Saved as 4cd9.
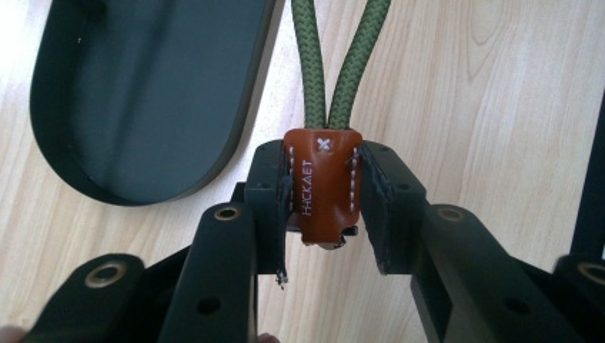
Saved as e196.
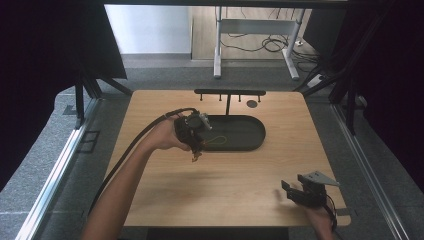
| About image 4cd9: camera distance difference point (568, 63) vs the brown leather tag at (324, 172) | 14.8 centimetres |
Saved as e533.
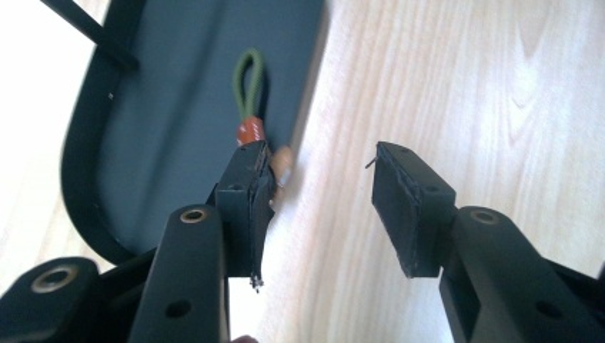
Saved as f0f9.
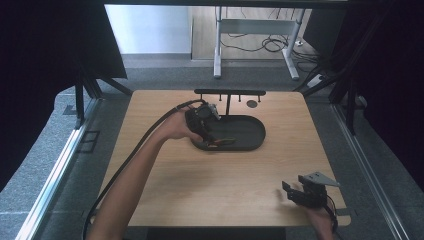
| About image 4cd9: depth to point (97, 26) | 25.6 centimetres |
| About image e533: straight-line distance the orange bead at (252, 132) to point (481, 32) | 20.3 centimetres |
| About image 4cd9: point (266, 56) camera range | 25.1 centimetres |
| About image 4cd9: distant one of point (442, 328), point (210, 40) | Point (210, 40) |
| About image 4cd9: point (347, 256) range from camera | 24.2 centimetres |
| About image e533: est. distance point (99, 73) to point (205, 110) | 8.0 centimetres |
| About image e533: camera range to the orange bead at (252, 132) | 21.1 centimetres |
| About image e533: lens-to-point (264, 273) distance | 23.4 centimetres |
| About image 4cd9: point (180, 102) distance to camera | 25.2 centimetres |
